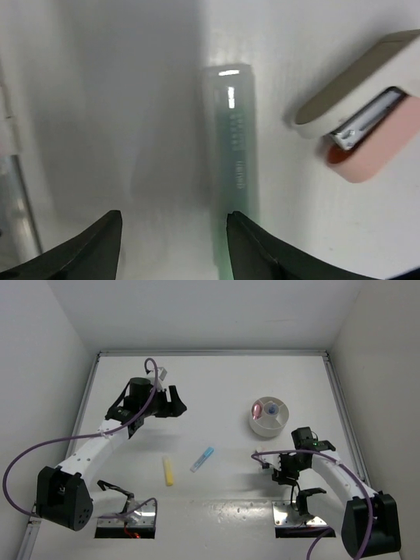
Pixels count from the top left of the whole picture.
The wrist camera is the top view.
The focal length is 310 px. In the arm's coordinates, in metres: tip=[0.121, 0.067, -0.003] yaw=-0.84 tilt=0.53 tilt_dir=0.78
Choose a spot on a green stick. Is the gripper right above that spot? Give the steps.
Green stick: pixel (231, 164)
Spot straight below the gripper: (174, 203)
Offset right in the image ≈ 0.030 m
Offset up in the image ≈ 0.023 m
Image right, in the arm's axes = (cos(yaw), sin(yaw)) = (cos(-0.84), sin(-0.84)) = (0.667, -0.745)
Image up, in the arm's axes = (-sin(yaw), cos(yaw)) = (0.745, 0.667)
Move = offset right × image right + offset up × image up = 0.030 × (0.667, -0.745) + 0.023 × (0.745, 0.667) = (0.037, -0.007) m
New position = tip + move = (0.121, 0.067) + (0.037, -0.007) = (0.158, 0.060) m
Distance to move = √(0.037² + (-0.007)²) = 0.038 m
Lined up (within 0.02 m)? 0.038 ≥ 0.02, so no
